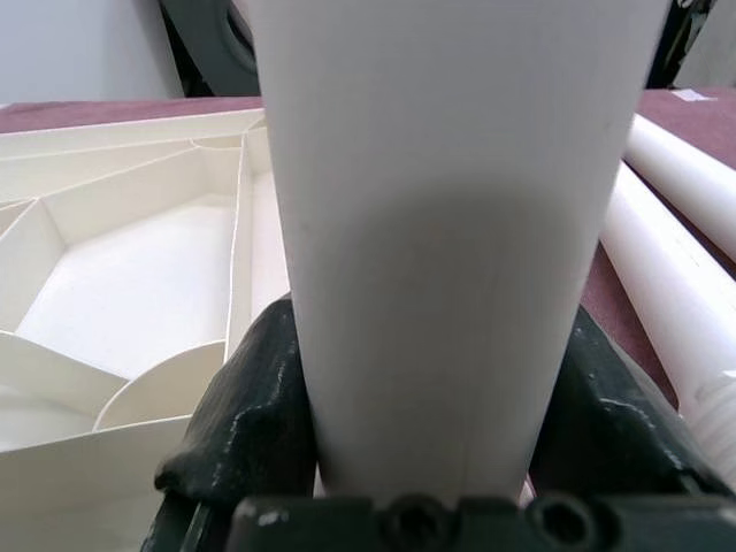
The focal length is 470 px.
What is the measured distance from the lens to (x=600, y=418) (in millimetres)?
60

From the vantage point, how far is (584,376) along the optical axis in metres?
0.06

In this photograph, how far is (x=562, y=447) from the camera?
65mm

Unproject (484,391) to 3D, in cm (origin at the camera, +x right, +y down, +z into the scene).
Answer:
(1.4, 1.5, 5.6)

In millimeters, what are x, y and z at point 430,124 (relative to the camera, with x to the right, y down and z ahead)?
(7, -17, 56)

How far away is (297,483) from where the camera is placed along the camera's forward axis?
0.213 ft

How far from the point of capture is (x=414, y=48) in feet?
0.17

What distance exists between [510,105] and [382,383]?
0.04m

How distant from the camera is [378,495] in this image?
6.7 centimetres

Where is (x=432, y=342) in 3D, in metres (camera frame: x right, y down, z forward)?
(0.007, 0.008, 0.053)

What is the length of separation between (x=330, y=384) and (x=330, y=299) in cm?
1.2

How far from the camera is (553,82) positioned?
2.13 inches

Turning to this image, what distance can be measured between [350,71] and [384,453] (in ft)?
0.16

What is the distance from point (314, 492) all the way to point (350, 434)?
0.02m

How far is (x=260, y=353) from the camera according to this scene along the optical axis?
0.213ft

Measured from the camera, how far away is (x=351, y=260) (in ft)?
0.18

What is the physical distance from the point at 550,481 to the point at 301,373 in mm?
40
